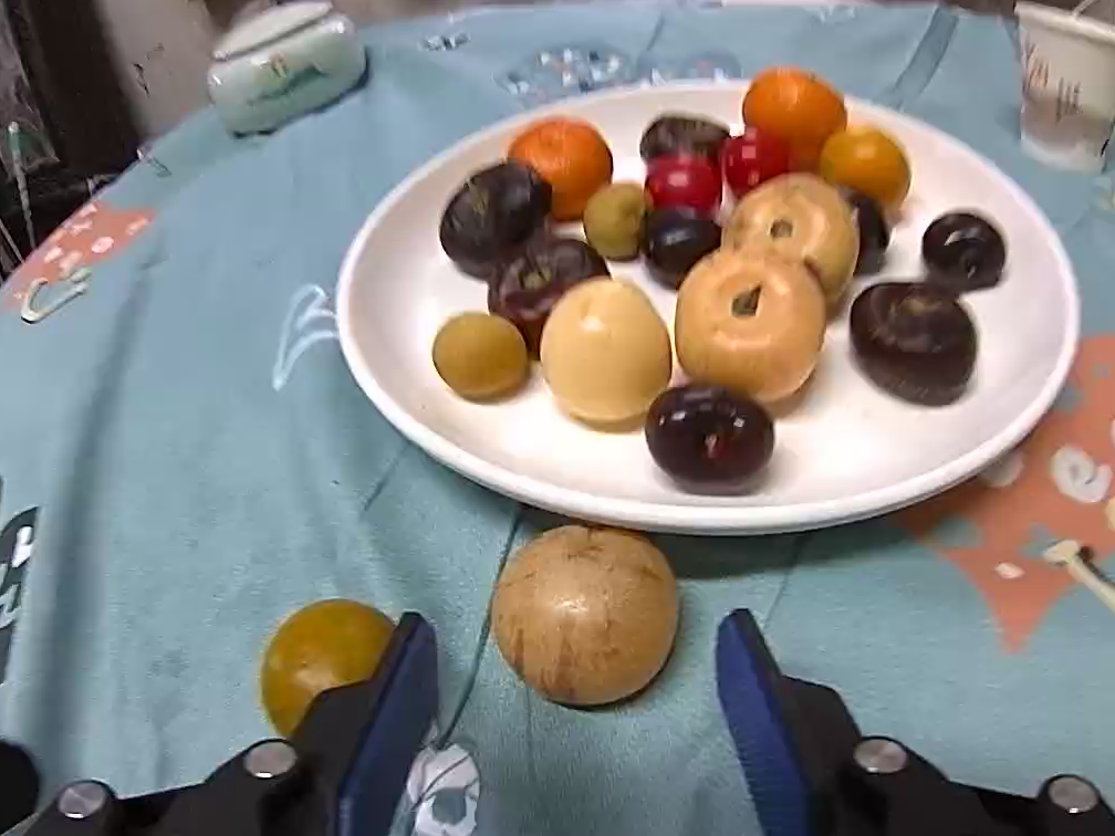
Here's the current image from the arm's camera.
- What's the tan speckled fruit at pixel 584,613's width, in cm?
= 4.0
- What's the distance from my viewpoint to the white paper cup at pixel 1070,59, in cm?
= 22.7
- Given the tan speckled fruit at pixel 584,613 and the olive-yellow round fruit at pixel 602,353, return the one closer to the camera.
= tan speckled fruit
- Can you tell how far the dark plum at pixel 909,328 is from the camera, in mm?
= 176
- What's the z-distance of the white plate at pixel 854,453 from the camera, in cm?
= 17.7
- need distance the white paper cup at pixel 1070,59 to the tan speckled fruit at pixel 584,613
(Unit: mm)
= 347
